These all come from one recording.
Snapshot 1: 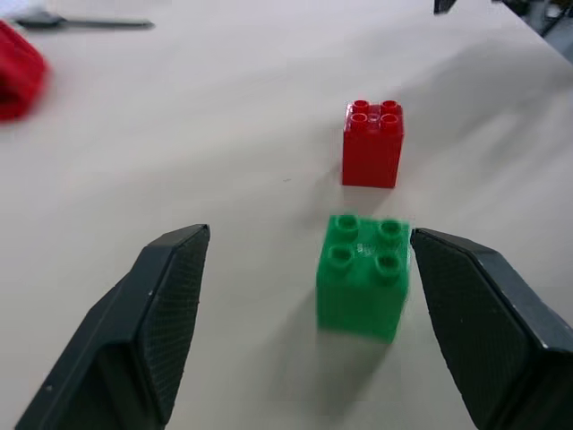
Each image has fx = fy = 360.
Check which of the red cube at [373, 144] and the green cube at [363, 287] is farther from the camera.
Measured from the camera, the farther of the red cube at [373, 144] and the green cube at [363, 287] is the red cube.
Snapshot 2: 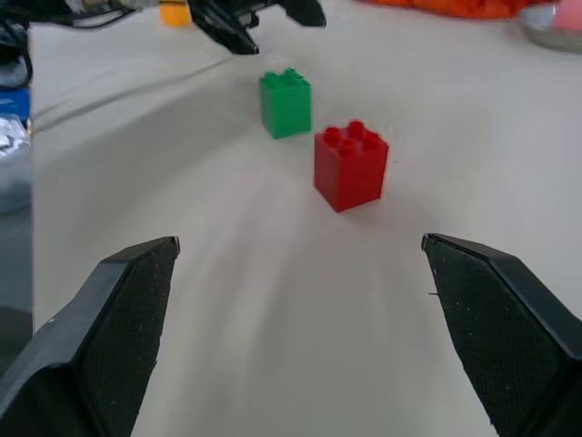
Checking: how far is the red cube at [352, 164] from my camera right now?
From the look of it, the red cube at [352, 164] is 188 mm from the camera.
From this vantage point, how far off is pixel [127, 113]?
Looking through the camera, pixel [127, 113] is about 316 mm away.
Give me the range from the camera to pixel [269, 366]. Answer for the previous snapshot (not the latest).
Along the camera's viewing axis, pixel [269, 366] is 134 mm out.
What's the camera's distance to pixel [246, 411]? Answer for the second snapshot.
Relative to the camera, pixel [246, 411] sits at a depth of 129 mm.
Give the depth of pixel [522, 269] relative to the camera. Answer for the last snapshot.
From the lens, pixel [522, 269] is about 71 mm away.
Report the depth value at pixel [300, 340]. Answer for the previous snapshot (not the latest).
The z-distance from the camera to pixel [300, 340] is 141 mm.
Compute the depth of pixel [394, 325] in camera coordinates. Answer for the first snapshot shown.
The z-distance from the camera to pixel [394, 325] is 132 mm.
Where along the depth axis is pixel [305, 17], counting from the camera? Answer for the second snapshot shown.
Pixel [305, 17] sits 327 mm from the camera.
